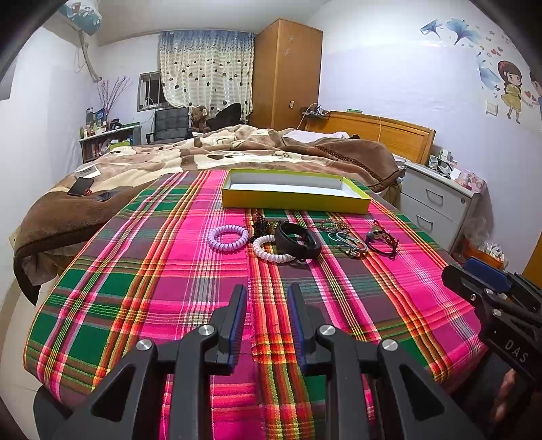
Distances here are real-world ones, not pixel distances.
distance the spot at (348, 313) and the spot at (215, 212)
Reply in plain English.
As the crow flies, the spot at (348, 313) to the spot at (215, 212) is 25.5 cm.
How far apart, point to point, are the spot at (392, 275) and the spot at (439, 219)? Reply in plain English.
In the real scene, the spot at (392, 275) and the spot at (439, 219) are separated by 84.1 cm, point to point.
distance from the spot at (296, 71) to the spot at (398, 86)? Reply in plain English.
Taking depth into account, the spot at (296, 71) and the spot at (398, 86) are 117.6 cm apart.
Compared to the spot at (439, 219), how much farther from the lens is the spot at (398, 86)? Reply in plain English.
Subtracting the depth of the spot at (439, 219) from that of the spot at (398, 86) gives 32.1 cm.
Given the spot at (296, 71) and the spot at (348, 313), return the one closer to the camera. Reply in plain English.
Of the spot at (296, 71) and the spot at (348, 313), nearest the camera position is the spot at (348, 313).
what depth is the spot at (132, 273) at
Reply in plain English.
From the lens, the spot at (132, 273) is about 19.5 cm away.
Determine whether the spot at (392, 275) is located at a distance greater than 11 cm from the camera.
Yes.
